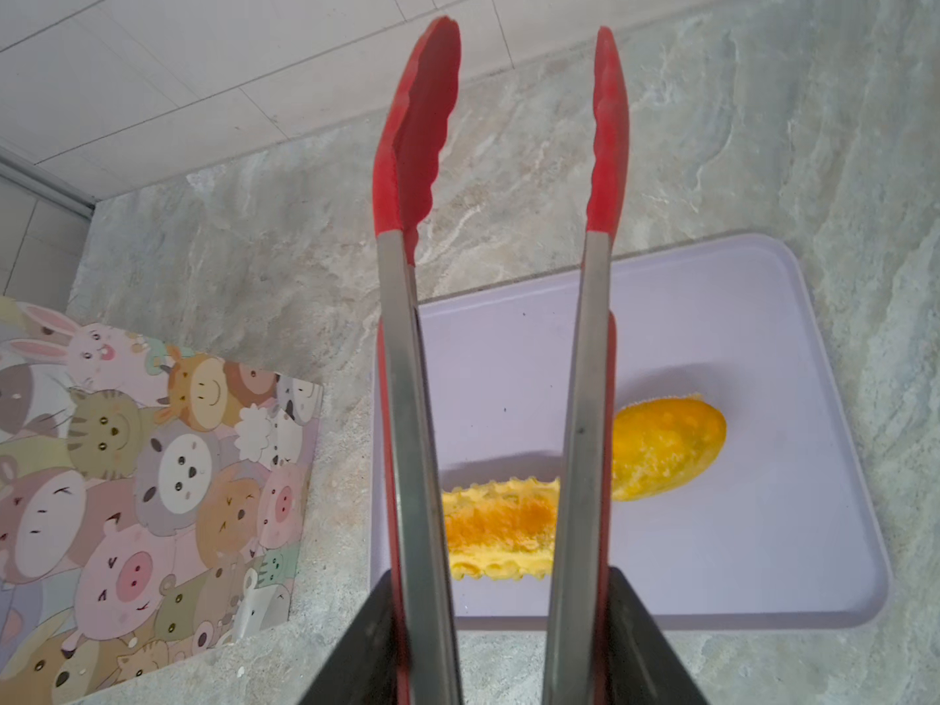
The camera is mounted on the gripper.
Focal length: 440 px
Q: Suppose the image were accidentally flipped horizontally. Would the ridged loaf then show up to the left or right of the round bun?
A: right
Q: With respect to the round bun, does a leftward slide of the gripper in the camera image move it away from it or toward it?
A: away from it
